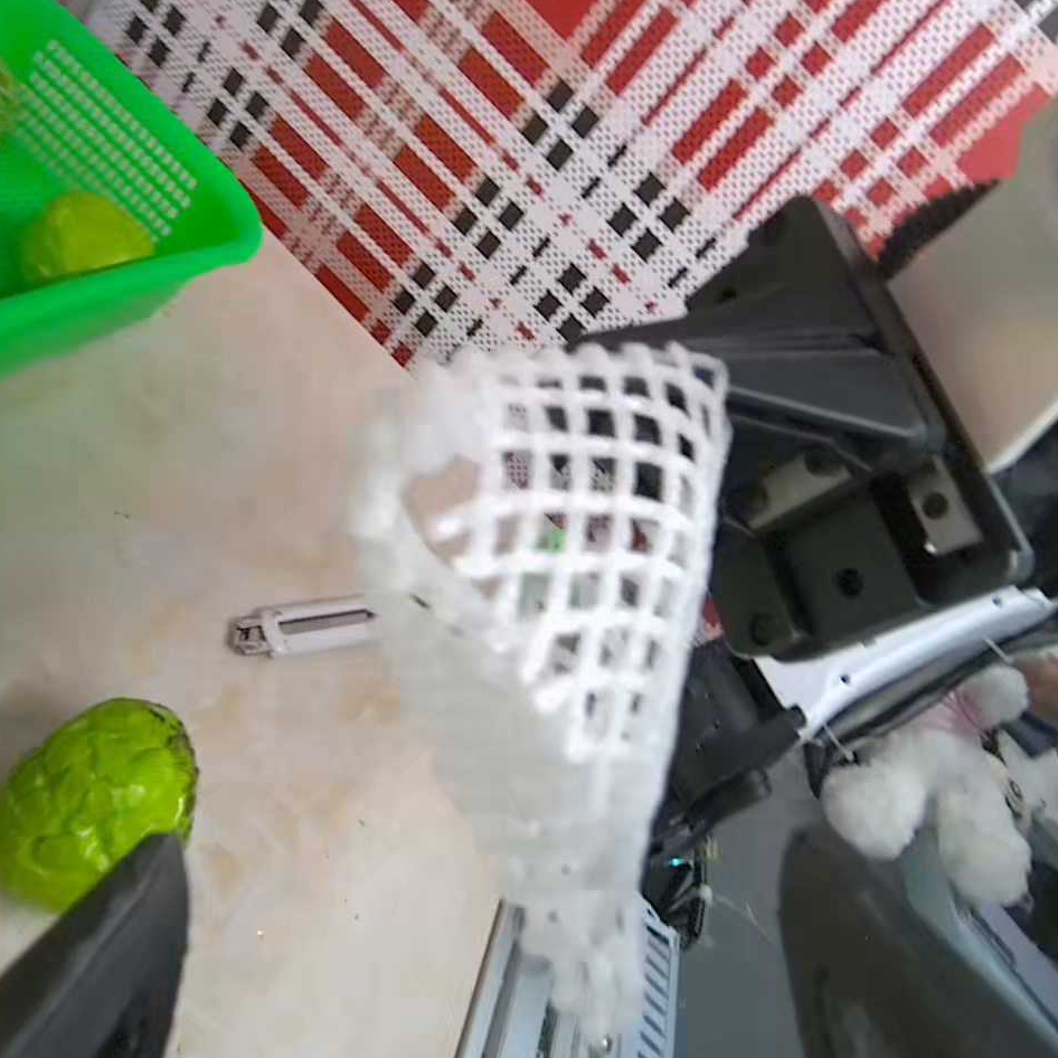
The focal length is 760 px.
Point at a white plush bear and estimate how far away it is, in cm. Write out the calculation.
Pixel: (923, 771)
Edges: (822, 788), (1005, 783)
Size in the image = √((1005 − 822)² + (788 − 783)²) = 183 px
True size ≈ 18.6 cm
Distance = focal length × true size ÷ size in the image = 760 × 18.6 ÷ 183 = 77.2 cm
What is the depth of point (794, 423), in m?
0.156
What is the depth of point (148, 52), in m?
0.755
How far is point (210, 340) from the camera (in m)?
0.560
